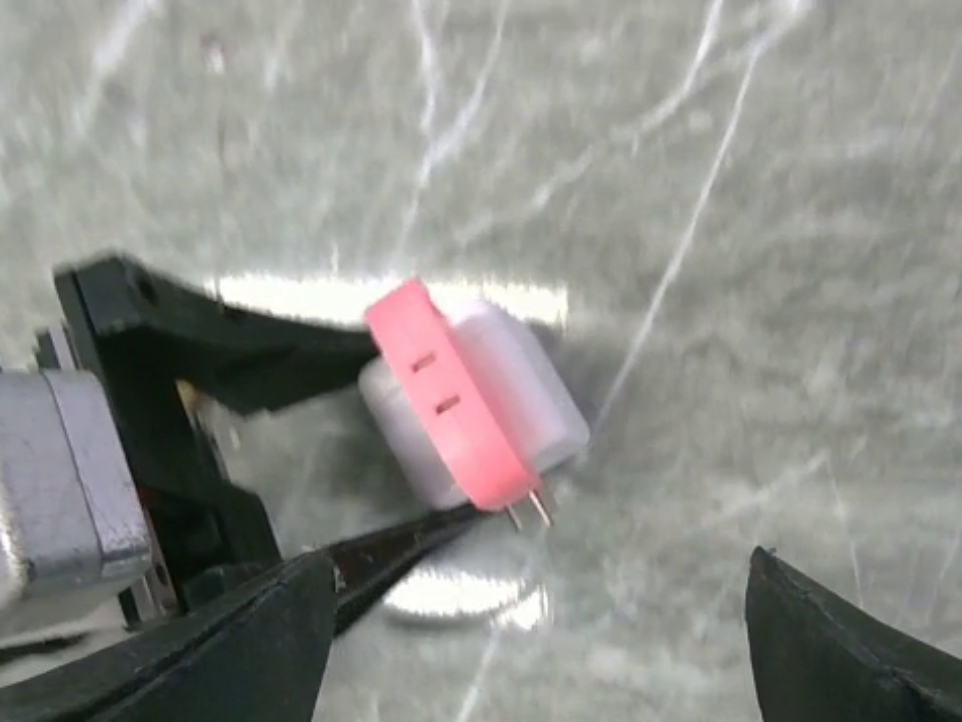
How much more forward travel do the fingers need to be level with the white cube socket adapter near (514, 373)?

It's 11.2 centimetres.

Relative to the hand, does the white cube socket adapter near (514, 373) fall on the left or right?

It's left for the white cube socket adapter near (514, 373).

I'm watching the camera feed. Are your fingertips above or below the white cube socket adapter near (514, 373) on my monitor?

The fingertips appear below the white cube socket adapter near (514, 373) in the photo.

